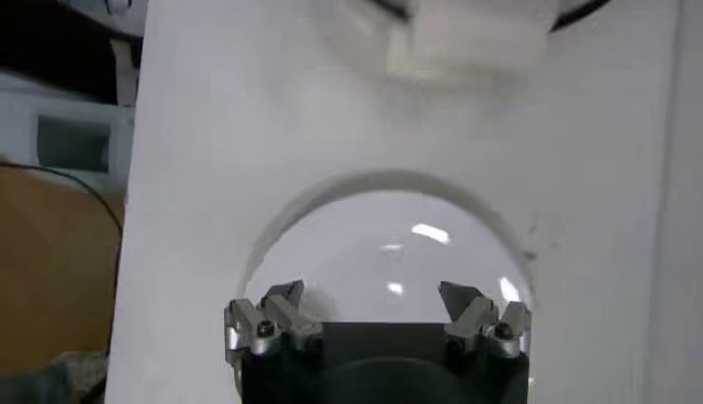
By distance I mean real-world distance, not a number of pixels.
distance between pixel [602, 133] and pixel [171, 343]	0.53 m
distance between pixel [594, 103] and pixel [254, 300]	0.44 m
distance between pixel [383, 356] and pixel [548, 136]	0.36 m
pixel [254, 300] distance from viewpoint	0.36 m
estimated depth of pixel [613, 251]	0.41 m
pixel [171, 343] depth	0.38 m
pixel [383, 356] vs pixel [548, 136] nearer	Pixel [383, 356]
depth at pixel [602, 133]	0.41 m
